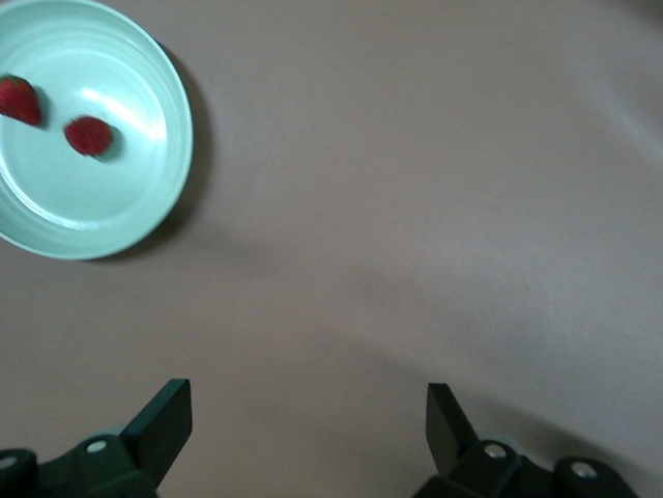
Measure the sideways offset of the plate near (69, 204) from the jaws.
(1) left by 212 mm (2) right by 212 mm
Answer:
(1)
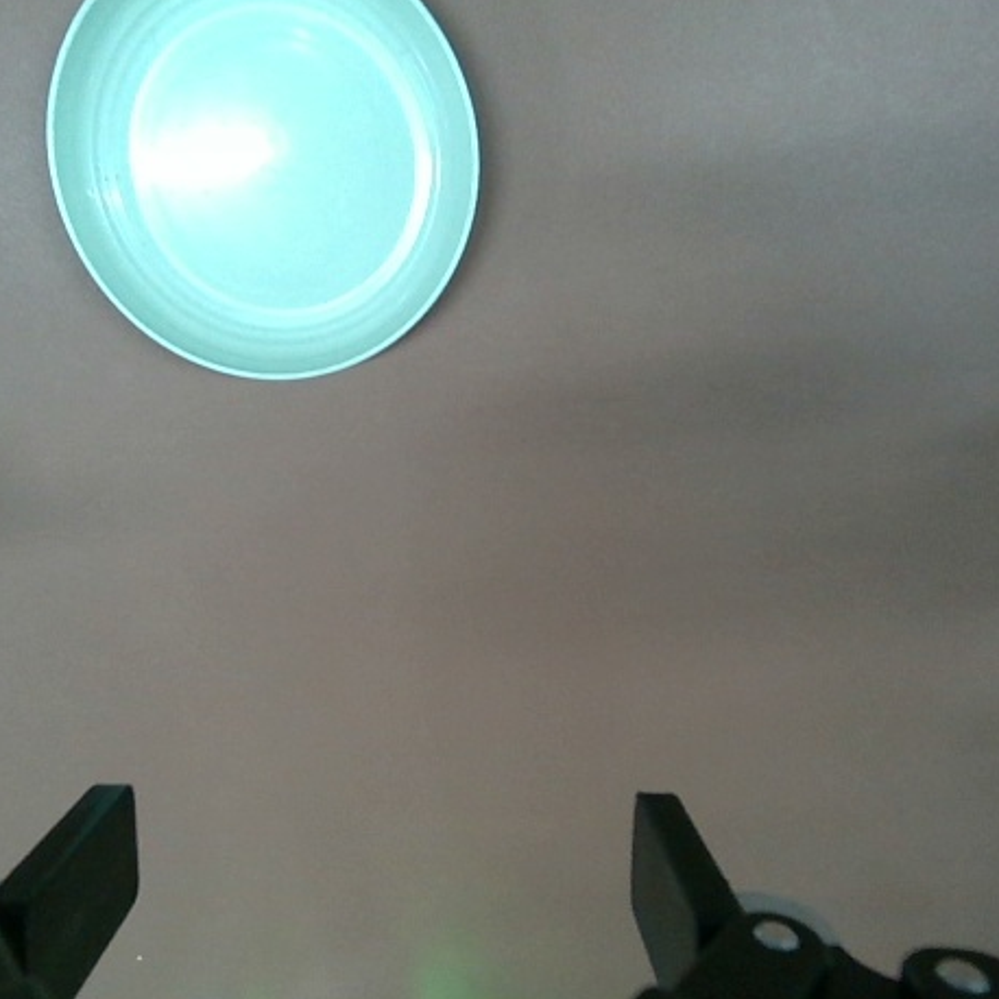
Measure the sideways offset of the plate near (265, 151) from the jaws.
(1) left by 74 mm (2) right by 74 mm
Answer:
(1)
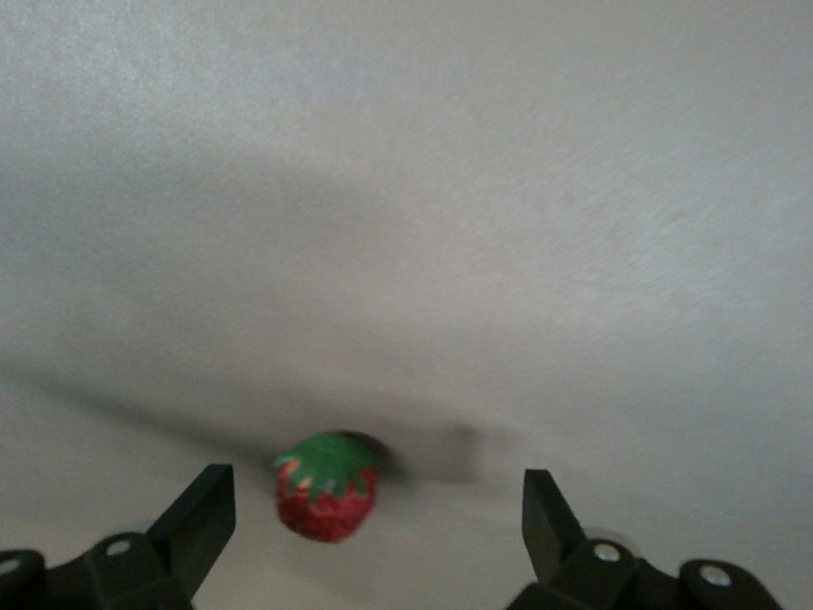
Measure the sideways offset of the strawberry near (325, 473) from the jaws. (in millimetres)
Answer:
left by 15 mm
